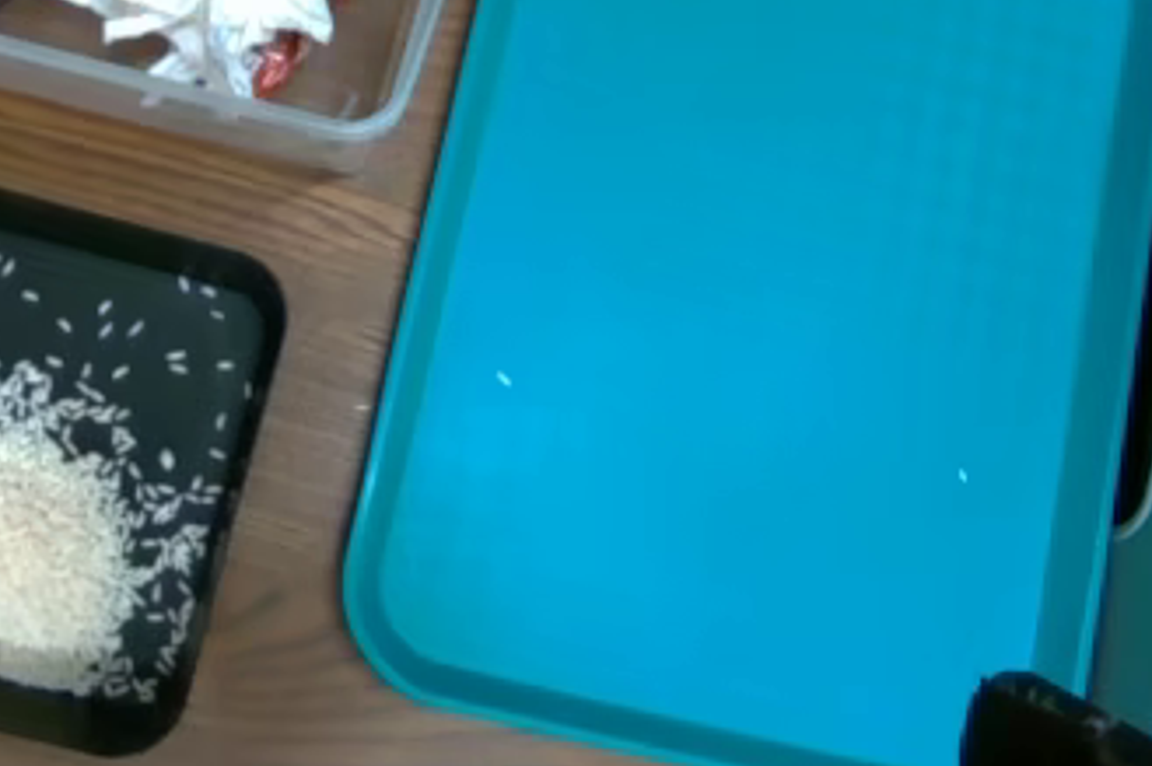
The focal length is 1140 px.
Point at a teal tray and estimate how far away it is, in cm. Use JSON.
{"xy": [737, 501], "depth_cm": 46.9}
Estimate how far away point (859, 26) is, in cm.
50.2
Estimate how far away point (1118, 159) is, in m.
0.50
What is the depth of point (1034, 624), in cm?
47.2
